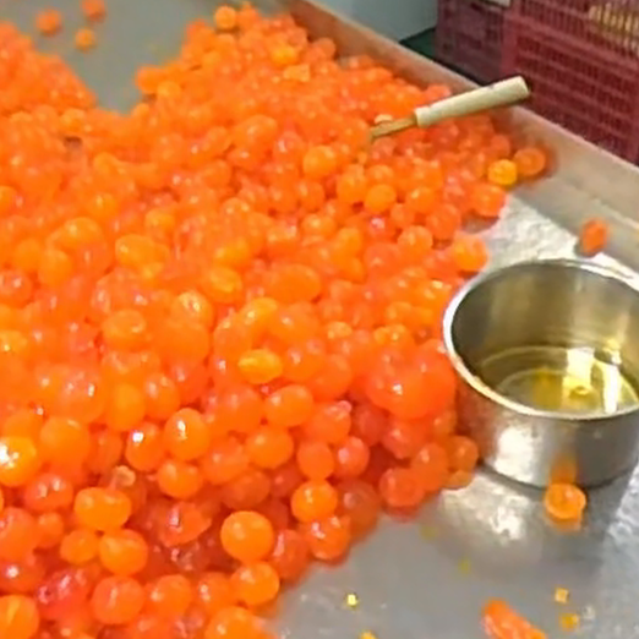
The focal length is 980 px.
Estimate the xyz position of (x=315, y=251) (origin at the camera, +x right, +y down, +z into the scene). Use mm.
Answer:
(-4, -56, 811)

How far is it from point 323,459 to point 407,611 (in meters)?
0.107

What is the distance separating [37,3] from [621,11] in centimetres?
141.8

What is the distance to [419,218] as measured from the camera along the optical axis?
862mm

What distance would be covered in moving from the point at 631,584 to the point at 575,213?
0.385 metres

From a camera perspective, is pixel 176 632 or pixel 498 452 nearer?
pixel 176 632

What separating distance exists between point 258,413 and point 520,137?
0.468 m

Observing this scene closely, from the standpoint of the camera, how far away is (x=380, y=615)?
0.602 m

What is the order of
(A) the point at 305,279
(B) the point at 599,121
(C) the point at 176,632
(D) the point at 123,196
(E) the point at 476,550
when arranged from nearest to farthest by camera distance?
1. (C) the point at 176,632
2. (E) the point at 476,550
3. (A) the point at 305,279
4. (D) the point at 123,196
5. (B) the point at 599,121

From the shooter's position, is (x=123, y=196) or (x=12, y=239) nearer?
(x=12, y=239)

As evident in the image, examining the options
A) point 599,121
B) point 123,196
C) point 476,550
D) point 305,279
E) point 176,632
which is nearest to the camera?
point 176,632

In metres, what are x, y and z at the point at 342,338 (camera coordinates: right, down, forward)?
(0.015, 0.013, 0.687)

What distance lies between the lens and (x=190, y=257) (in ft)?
2.469

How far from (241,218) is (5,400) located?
278mm

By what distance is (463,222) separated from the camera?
2.885 feet

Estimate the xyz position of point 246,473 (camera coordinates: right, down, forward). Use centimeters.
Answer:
(-4.6, 9.7, 62.1)

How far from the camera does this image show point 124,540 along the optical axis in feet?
1.885

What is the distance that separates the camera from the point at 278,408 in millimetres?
625

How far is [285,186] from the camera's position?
0.890 metres

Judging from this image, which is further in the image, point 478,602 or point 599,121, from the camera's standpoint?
point 599,121

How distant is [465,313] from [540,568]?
183 mm

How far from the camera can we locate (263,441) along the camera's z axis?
0.630 m

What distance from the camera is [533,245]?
867 mm
